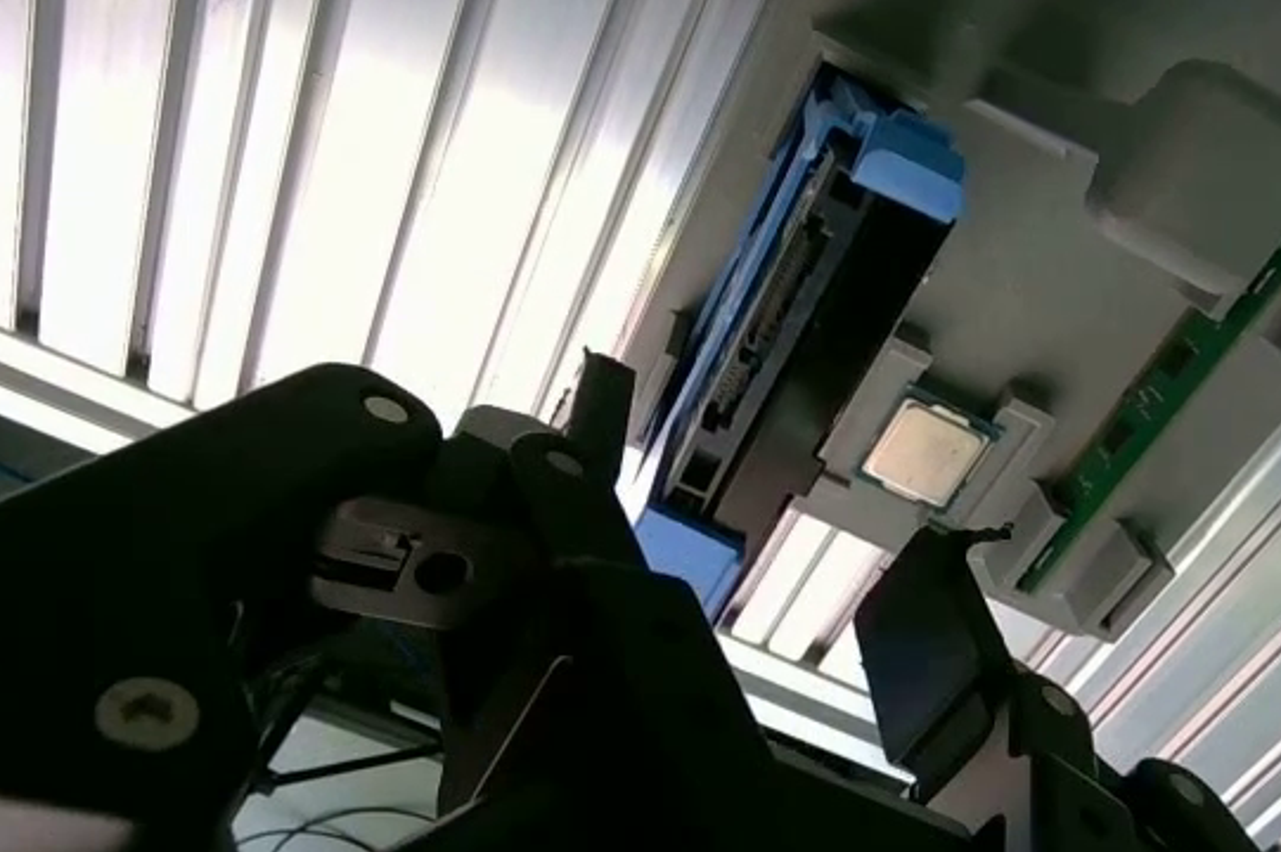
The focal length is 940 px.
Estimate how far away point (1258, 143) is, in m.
0.143
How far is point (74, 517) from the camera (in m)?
0.072
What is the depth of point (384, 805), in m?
1.396
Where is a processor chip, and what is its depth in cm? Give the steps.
Position in the image: (929, 448)
Edges: (899, 496), (951, 412)
Size in the image = sqrt((951 - 899)^2 + (496 - 412)^2) = 99 px
Physical size: about 3.3 cm
Depth = focal length * physical size / size in the image = 940 * 3.3 / 99 = 31.3 cm
